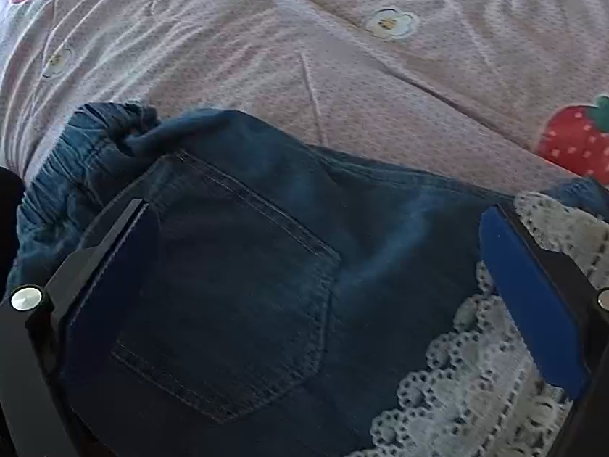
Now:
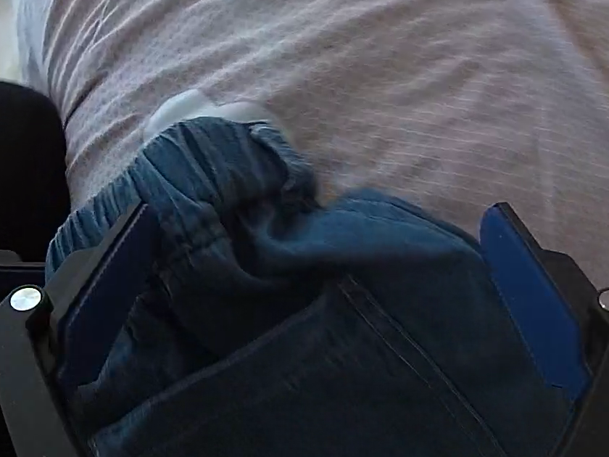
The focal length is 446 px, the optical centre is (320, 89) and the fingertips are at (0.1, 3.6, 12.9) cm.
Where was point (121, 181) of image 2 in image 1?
[57, 147]
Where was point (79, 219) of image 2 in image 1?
[28, 194]
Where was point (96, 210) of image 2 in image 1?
[39, 181]
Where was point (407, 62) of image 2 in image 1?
[215, 59]
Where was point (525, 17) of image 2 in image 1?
[289, 10]
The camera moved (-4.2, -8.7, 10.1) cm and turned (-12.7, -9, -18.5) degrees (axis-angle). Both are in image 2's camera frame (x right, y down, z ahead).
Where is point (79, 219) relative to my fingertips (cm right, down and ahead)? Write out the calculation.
In image 1: (28, 194)
Lens distortion: too large to triangulate
Depth by eye ≈ 12.6 cm
Right of the camera ≈ -7.9 cm
Down from the camera ≈ 4.3 cm
From the fingertips = (right, down, depth) − fingertips = (-7.9, 4.3, 12.6) − (0.1, 3.6, 12.9) = (-8.0, 0.7, -0.3) cm
Between the fingers? no
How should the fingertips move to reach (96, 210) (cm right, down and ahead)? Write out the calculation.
In image 1: (39, 181)
Lens distortion: too large to triangulate
Depth by eye ≈ 12.4 cm
Right of the camera ≈ -7.1 cm
Down from the camera ≈ 3.8 cm
From the fingertips = (right, down, depth) − fingertips = (-7.1, 3.8, 12.4) − (0.1, 3.6, 12.9) = (-7.2, 0.2, -0.5) cm
Between the fingers? no
